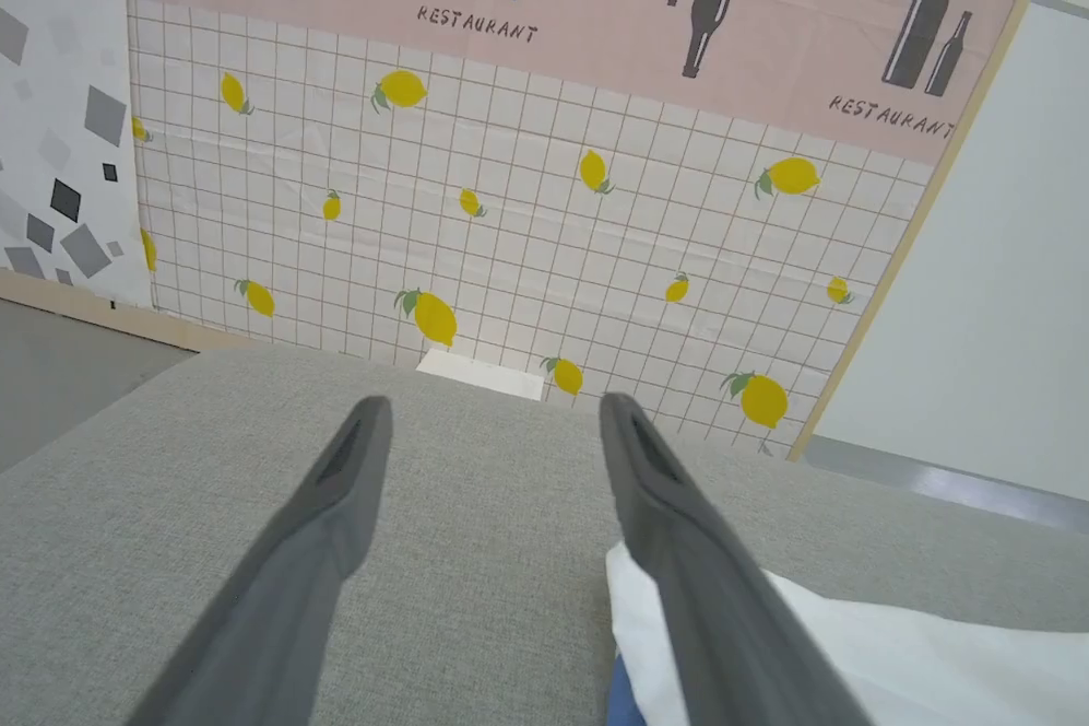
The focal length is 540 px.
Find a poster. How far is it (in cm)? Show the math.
Position in the image: (586, 192)
Endpoints: (146, 227), (904, 227)
Apparent size = 904 − 146 = 758 px
Actual size ≈ 130.2 cm
Distance = focal length × actual size ÷ apparent size = 540 × 130.2 ÷ 758 = 92.8 cm
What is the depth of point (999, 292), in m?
0.952
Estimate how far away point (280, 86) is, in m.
0.868
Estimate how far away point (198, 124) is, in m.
0.920
